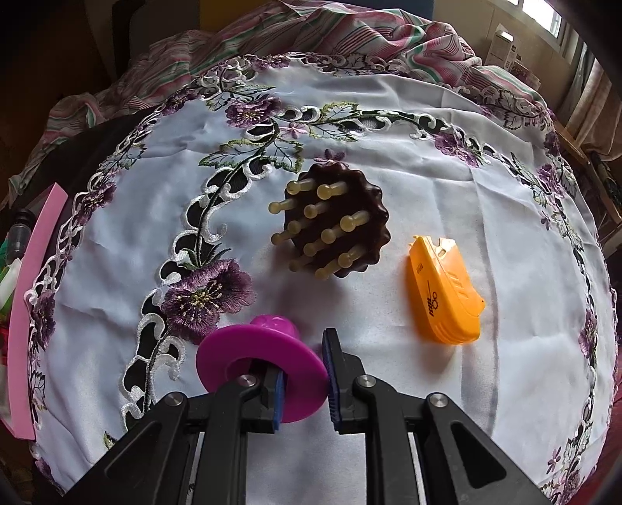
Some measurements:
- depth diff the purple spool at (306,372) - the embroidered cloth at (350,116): -12 cm.
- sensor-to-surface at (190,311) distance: 13 cm.
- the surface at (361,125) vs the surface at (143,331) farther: The surface at (361,125).
